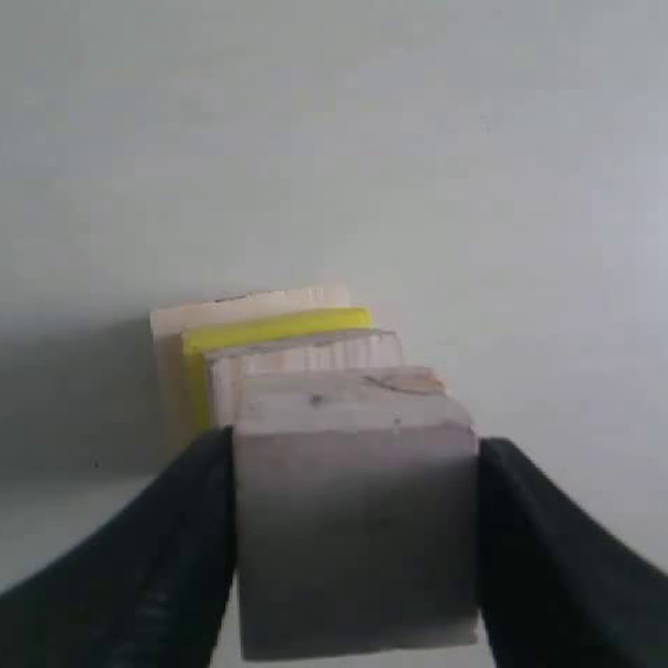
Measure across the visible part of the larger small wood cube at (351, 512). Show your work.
Actual span ≈ 3.8 cm
Endpoints: (236, 517), (475, 508)
Apparent span = √((475 - 236)² + (517 - 508)²) = 239 px
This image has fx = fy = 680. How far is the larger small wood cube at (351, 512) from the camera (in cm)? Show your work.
Depth = focal length × actual span / apparent span = 680 × 3.8 / 239 = 10.8 cm
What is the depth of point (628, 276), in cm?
39.8
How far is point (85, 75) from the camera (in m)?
0.334
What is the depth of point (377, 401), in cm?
12.0
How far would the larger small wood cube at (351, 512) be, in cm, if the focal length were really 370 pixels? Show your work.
Depth = focal length × actual span / apparent span = 370 × 3.8 / 239 = 5.9 cm
